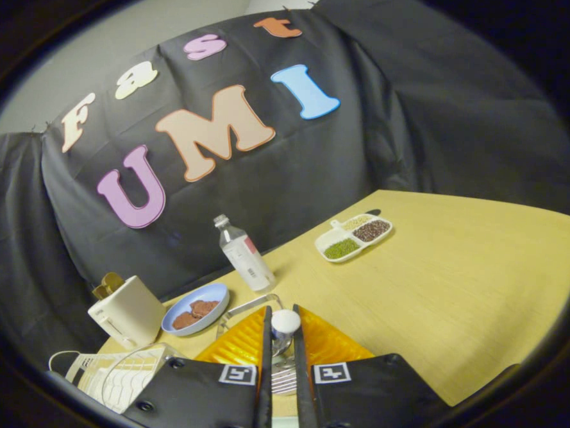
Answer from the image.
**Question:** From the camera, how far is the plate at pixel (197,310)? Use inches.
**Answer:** I'd estimate 15.1 in.

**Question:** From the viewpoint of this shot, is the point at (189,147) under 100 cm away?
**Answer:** Yes.

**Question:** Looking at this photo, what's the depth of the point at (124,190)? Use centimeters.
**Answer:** Looks like 65.3 cm.

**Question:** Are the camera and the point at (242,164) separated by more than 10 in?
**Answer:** Yes.

